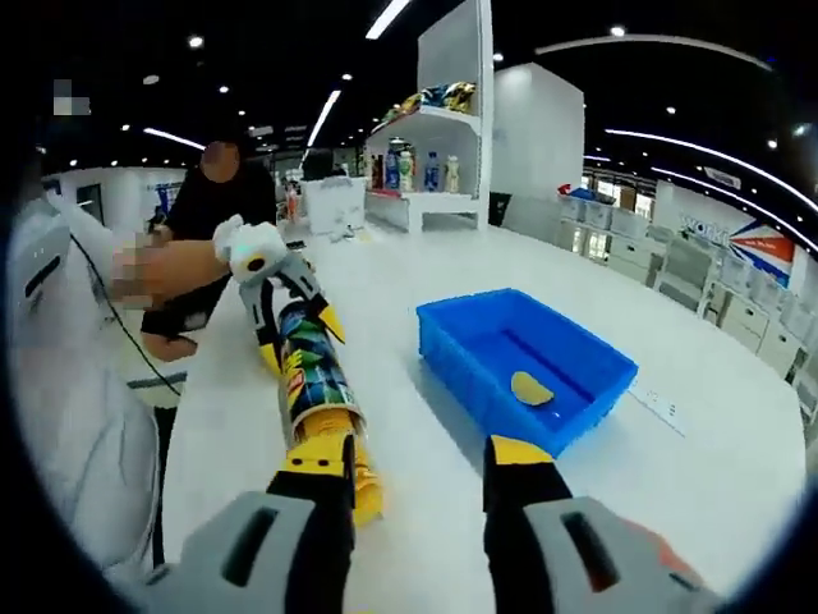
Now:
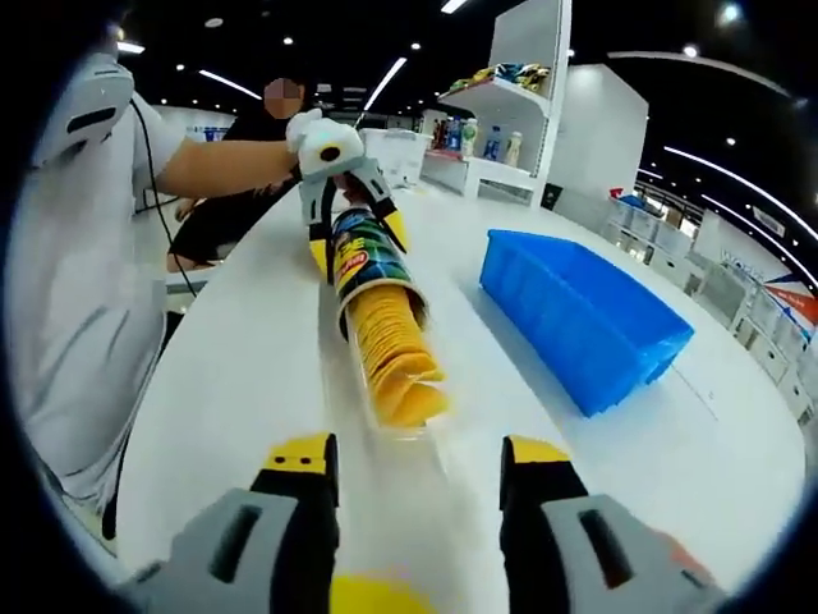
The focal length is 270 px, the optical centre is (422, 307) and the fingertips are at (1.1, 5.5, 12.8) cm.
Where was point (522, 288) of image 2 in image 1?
[455, 364]
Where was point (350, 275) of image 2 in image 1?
[294, 399]
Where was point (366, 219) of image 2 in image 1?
[303, 319]
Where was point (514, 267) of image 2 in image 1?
[446, 344]
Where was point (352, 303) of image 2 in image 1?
[299, 428]
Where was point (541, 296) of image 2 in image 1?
[469, 376]
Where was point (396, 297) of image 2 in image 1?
[335, 417]
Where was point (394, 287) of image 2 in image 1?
[330, 410]
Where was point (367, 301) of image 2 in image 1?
[311, 424]
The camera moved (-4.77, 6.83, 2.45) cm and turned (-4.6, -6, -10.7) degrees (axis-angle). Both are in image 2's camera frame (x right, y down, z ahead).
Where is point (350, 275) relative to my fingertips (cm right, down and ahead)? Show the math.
In image 1: (294, 399)
Lens distortion: too large to triangulate
Estimated depth ≈ 19.2 cm
Right of the camera ≈ -5.3 cm
Down from the camera ≈ -2.3 cm
From the fingertips = (right, down, depth) - fingertips = (-5.3, -2.3, 19.2) - (1.1, 5.5, 12.8) = (-6.4, -7.8, 6.4) cm
Would the fingertips close on that exact spot? no
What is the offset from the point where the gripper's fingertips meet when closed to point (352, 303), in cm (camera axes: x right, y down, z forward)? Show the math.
In image 1: (299, 428)
Lens distortion: too large to triangulate
Estimated depth ≈ 17.8 cm
Right of the camera ≈ -4.8 cm
Down from the camera ≈ -0.2 cm
From the fingertips = (right, down, depth) - fingertips = (-4.8, -0.2, 17.8) - (1.1, 5.5, 12.8) = (-5.9, -5.7, 5.0) cm
Would the fingertips close on that exact spot? no
